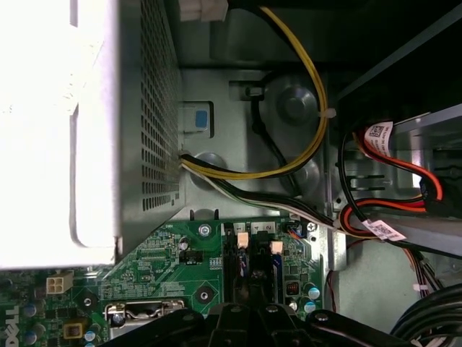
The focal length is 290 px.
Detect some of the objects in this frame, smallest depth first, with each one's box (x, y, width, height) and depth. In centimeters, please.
1. silver metal power supply: [0, 0, 184, 270], 5.0 cm
2. black cable bundle: [391, 284, 71, 62], 14.4 cm
3. black cable bundle: [409, 249, 36, 42], 16.7 cm
4. white 4-pin power connector: [46, 271, 28, 24], 17.3 cm
5. green computer motherboard: [0, 218, 323, 129], 19.0 cm
6. black cable bundle: [210, 179, 123, 47], 19.5 cm
7. black cable bundle: [250, 97, 52, 99], 20.7 cm

